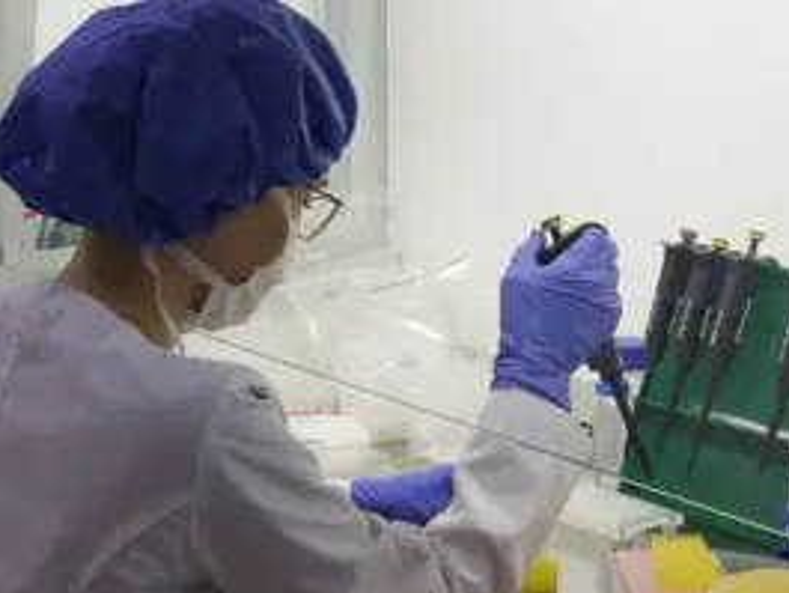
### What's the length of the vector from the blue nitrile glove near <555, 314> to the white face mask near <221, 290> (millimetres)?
around 282 millimetres

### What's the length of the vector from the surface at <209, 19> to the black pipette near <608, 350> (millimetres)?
around 512 millimetres

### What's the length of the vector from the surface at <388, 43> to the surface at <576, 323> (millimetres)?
around 856 millimetres

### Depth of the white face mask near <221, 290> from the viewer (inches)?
around 80.3 inches

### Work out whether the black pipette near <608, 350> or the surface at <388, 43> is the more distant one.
the surface at <388, 43>

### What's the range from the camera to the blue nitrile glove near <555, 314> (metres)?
around 2.097 metres

